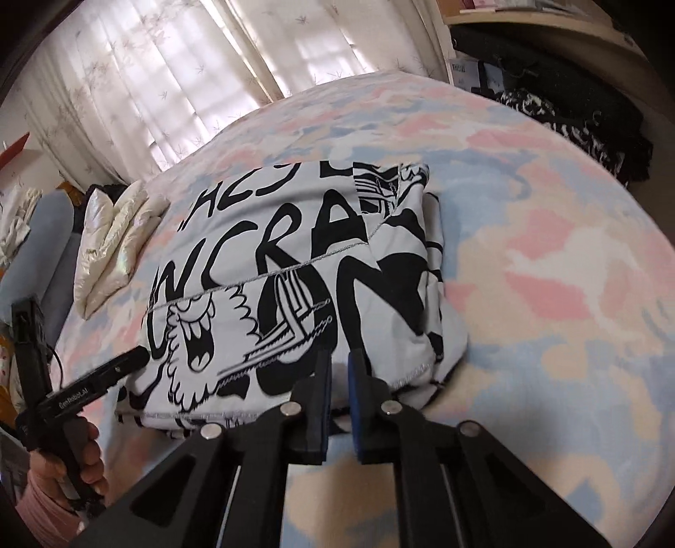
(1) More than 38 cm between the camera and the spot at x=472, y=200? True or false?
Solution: false
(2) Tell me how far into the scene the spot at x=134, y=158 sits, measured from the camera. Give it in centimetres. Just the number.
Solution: 98.2
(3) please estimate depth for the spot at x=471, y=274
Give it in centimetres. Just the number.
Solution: 17.4
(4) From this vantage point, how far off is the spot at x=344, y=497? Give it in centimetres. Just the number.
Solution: 11.2
